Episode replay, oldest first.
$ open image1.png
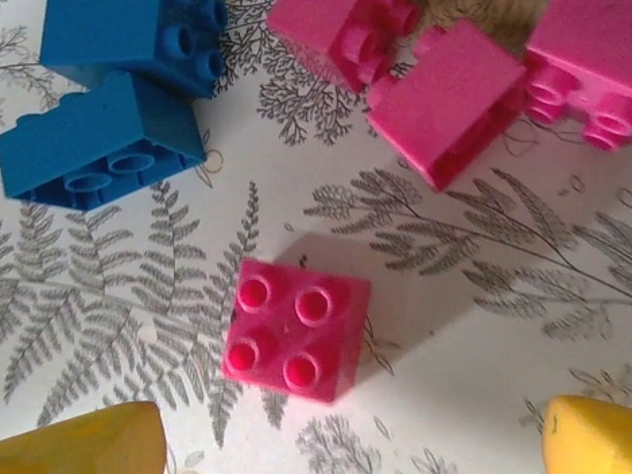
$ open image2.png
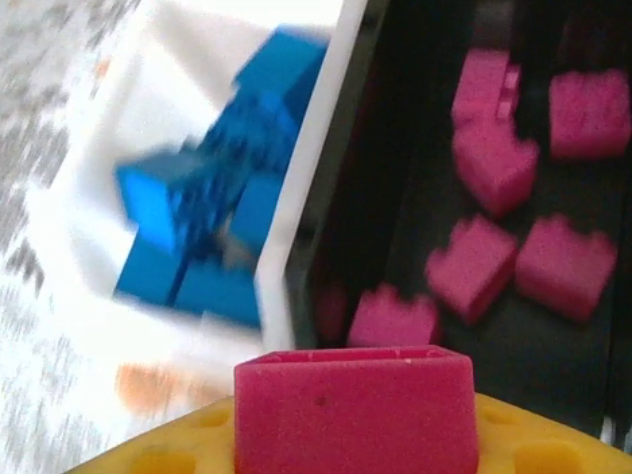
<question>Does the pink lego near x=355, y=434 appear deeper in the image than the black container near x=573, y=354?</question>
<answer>No</answer>
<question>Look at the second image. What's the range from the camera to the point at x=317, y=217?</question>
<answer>18.1 cm or so.</answer>
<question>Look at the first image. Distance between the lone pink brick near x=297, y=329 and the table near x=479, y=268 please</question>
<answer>Close to 5.1 cm.</answer>
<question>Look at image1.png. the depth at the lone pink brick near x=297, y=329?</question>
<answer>It's 13.2 cm away.</answer>
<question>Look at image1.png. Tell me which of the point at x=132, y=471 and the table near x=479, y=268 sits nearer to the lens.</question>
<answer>The point at x=132, y=471 sits closer.</answer>
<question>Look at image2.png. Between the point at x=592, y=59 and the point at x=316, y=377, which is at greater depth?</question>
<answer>The point at x=592, y=59 is further.</answer>
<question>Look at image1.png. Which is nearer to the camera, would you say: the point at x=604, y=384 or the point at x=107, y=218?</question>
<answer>The point at x=604, y=384, by the look of it.</answer>
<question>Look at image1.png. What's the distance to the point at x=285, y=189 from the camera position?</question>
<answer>The depth is 15.8 cm.</answer>
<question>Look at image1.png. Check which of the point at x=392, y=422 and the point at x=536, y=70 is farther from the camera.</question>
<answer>That's the point at x=392, y=422.</answer>
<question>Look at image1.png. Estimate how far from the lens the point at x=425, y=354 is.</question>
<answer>Roughly 14.1 cm from the viewpoint.</answer>
